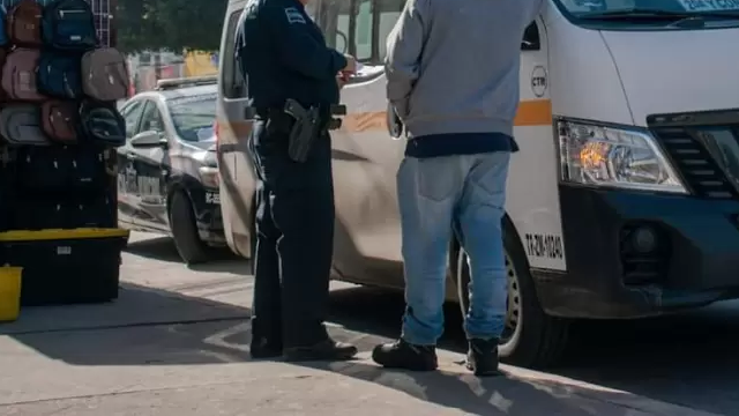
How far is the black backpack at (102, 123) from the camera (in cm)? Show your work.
Edges: (81, 123), (125, 123)
Physical span ≈ 29.0 cm
Span in pixels = 125 - 81 = 44 px
Focal length ≈ 1490 px
Depth = focal length · physical span / span in pixels = 1490 · 29.0 / 44 = 982.0 cm
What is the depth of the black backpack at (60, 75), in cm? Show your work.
Edges: (60, 51), (60, 98)
Physical span ≈ 30.4 cm
Span in pixels = 98 - 51 = 47 px
Depth = focal length · physical span / span in pixels = 1490 · 30.4 / 47 = 963.7 cm
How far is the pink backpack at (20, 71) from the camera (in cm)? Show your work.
Edges: (22, 47), (22, 101)
Physical span ≈ 34.5 cm
Span in pixels = 101 - 47 = 54 px
Depth = focal length · physical span / span in pixels = 1490 · 34.5 / 54 = 951.9 cm
